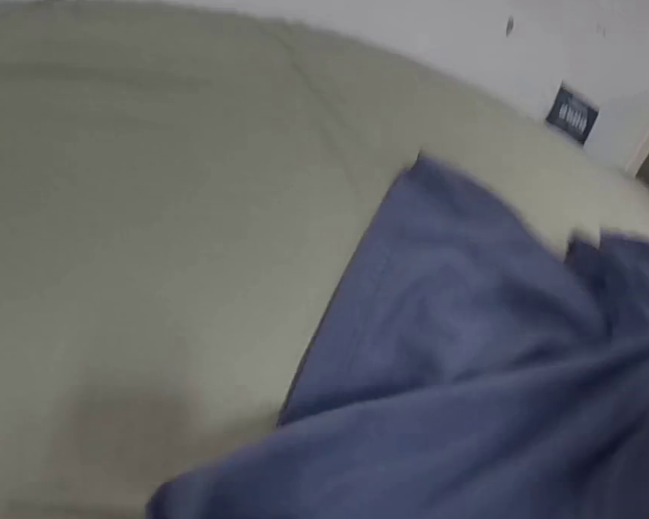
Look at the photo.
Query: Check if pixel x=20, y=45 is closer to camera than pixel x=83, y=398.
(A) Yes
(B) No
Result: (B) No
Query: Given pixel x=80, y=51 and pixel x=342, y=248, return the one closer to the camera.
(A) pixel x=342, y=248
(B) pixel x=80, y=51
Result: (A) pixel x=342, y=248
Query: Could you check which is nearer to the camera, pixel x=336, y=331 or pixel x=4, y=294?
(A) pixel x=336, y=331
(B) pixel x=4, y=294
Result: (B) pixel x=4, y=294
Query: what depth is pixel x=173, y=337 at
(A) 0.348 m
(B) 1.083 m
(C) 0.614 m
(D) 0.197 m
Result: (D) 0.197 m
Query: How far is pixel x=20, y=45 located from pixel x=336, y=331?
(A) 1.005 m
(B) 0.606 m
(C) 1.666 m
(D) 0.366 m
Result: (B) 0.606 m
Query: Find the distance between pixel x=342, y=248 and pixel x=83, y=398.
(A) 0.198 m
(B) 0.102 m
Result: (A) 0.198 m
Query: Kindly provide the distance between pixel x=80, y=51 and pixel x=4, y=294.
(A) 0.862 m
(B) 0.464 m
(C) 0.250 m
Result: (B) 0.464 m
